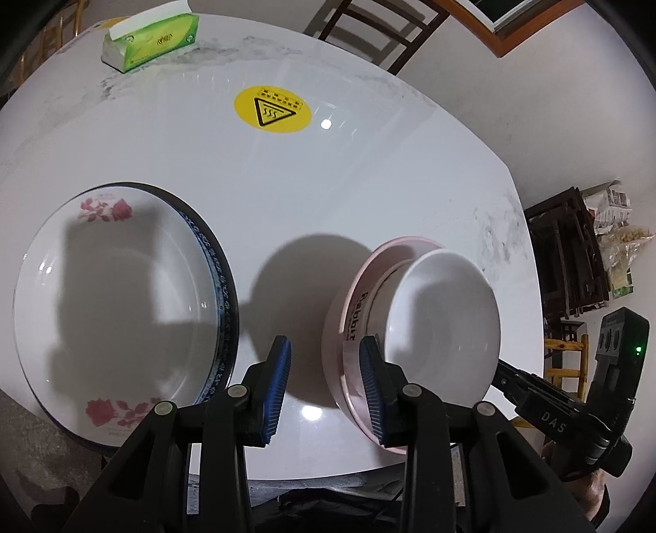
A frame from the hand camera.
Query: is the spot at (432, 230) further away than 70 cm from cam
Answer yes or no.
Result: No.
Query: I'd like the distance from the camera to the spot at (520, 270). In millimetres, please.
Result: 435 mm.
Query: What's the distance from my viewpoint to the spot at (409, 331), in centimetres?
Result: 18.8 cm.
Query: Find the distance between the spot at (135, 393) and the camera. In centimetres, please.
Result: 12.6 cm.
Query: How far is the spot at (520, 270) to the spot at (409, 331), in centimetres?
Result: 44.1 cm.
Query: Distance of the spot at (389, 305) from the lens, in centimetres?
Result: 12.1 cm.
